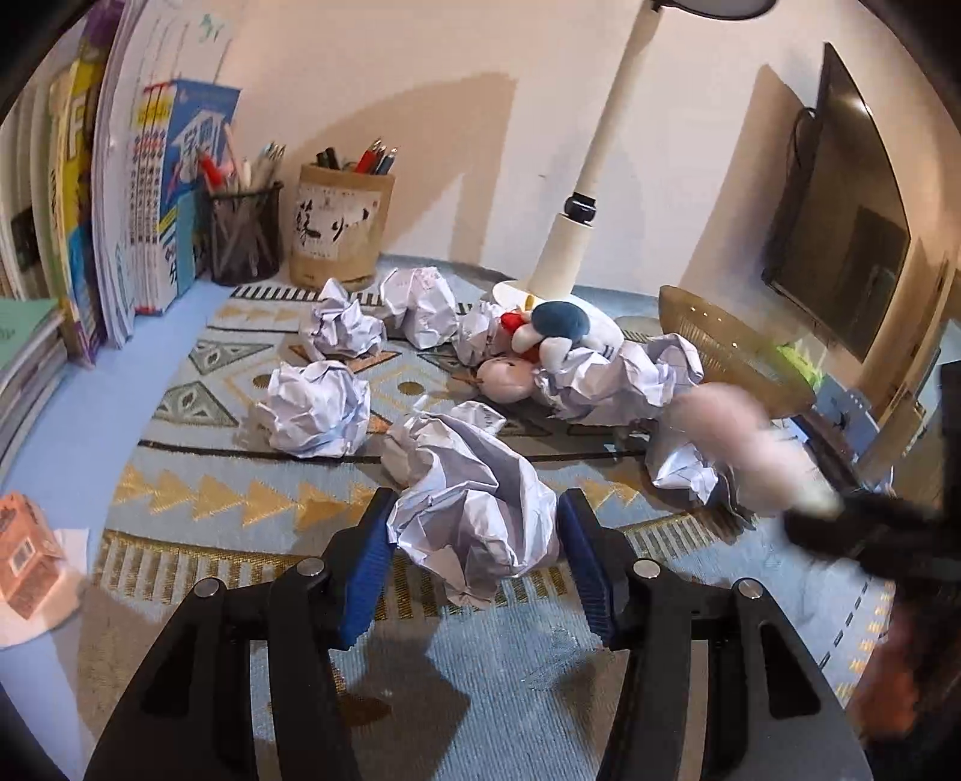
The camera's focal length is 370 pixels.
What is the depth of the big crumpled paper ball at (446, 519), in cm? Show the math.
Real size ≈ 4.6 cm
Edge pixels: (409, 559), (513, 450)
Apparent size = sqrt((513 - 409)^2 + (559 - 450)^2) = 151 px
Depth = focal length * real size / apparent size = 370 * 4.6 / 151 = 11.3 cm
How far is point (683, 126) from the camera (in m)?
0.35
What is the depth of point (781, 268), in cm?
41.5
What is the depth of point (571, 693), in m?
0.11
